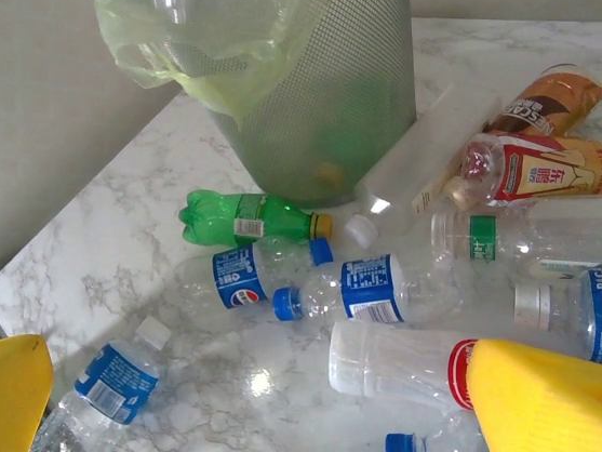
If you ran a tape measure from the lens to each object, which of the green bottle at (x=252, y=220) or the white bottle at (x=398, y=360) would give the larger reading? the green bottle
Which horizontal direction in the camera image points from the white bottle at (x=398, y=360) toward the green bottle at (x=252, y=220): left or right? left
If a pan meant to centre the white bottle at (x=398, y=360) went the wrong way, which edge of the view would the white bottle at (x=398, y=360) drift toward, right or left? right
